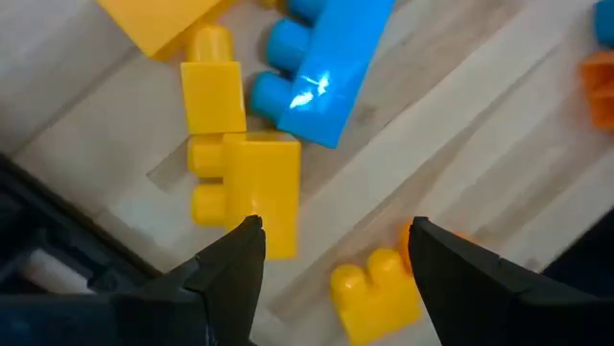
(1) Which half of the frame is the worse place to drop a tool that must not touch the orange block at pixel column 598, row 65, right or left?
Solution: right
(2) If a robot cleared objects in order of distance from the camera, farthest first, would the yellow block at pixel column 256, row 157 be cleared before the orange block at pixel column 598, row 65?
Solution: no
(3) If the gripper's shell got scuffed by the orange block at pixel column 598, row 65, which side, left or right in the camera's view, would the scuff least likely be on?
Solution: left
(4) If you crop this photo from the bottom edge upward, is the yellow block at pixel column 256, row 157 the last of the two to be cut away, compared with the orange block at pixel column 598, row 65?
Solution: no
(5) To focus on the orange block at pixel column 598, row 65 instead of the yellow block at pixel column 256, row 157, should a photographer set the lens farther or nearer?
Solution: farther
